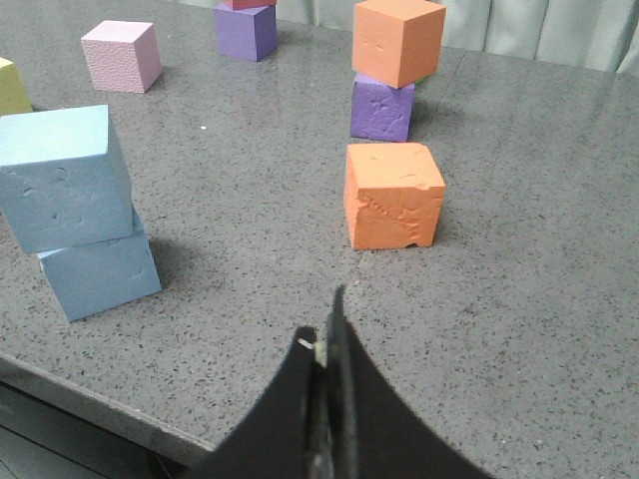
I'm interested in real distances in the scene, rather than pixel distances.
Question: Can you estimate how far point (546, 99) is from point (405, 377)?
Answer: 43.7 cm

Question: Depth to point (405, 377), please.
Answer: 29.7 cm

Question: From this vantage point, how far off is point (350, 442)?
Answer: 7.0 cm

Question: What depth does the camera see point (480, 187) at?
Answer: 44.8 cm

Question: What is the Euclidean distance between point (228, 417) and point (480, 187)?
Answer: 29.9 cm

